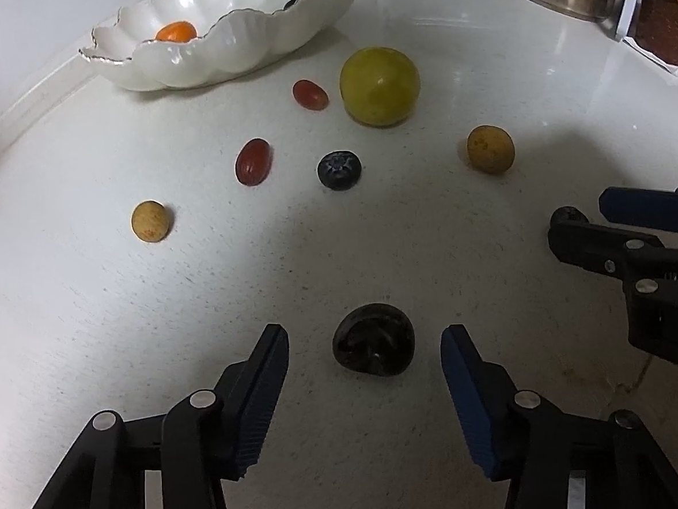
- Which way, left or right, would the orange fruit at x=177, y=33 travel in the picture if someone kicked it straight away from the green plum?
= left
- Excluding the object nearer the left edge of the view, which one remains, the dark round fruit at x=374, y=347 or the orange fruit at x=177, y=33?
= the dark round fruit
- Assuming identical actual sizes, which would cover more pixels: the green plum or the dark round fruit at x=374, y=347?
= the dark round fruit
- Plotting raw top-origin pixel (x, y) centers on a standard y-up chart, which point sits nearer the chart's bottom, the dark round fruit at x=374, y=347 or the green plum?
= the green plum
